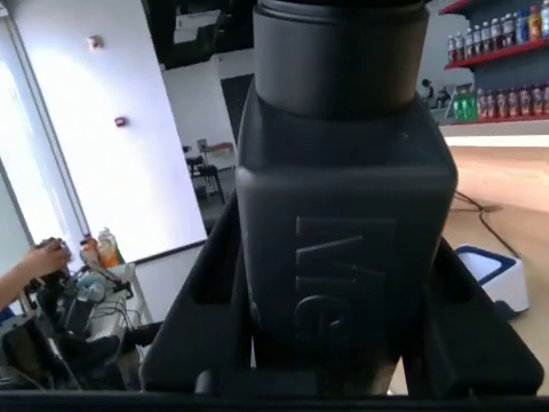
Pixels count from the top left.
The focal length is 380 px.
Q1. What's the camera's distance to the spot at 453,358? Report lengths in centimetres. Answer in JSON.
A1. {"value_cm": 7}

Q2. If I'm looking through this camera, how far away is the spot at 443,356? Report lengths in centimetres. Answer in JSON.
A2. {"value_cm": 7}

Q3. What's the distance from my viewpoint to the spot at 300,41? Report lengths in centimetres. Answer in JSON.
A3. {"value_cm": 6}

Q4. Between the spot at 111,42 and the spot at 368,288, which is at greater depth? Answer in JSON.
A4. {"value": "spot at 111,42"}

